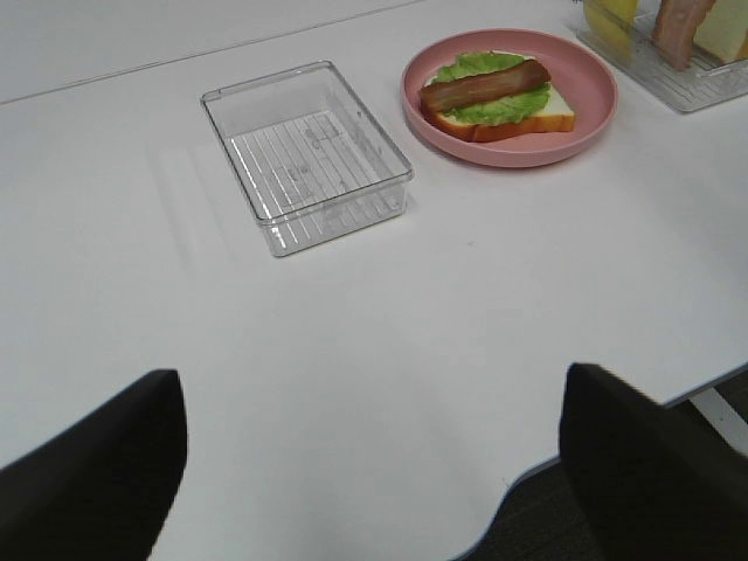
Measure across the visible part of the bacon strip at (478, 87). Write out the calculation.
Real size: about 12.6 cm
Opposite edges: (422, 101), (546, 71)
Size in pixels = sqrt((546 - 422)^2 + (101 - 71)^2) = 128 px
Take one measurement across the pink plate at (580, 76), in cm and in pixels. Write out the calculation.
Real size: about 20.4 cm
Opposite edges: (402, 98), (616, 98)
Size in pixels = 616 - 402 = 214 px
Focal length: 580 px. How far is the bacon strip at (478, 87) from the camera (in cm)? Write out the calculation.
Depth = focal length * real size / size in pixels = 580 * 12.6 / 128 = 57.1 cm
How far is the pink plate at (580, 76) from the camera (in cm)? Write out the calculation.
Depth = focal length * real size / size in pixels = 580 * 20.4 / 214 = 55.3 cm
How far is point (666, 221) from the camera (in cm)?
48.9
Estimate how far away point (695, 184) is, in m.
0.518
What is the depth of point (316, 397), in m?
0.391
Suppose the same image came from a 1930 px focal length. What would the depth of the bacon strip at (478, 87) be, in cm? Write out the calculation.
Depth = focal length * real size / size in pixels = 1930 * 12.6 / 128 = 190.0 cm
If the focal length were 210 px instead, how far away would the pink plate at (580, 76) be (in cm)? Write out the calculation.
Depth = focal length * real size / size in pixels = 210 * 20.4 / 214 = 20.0 cm
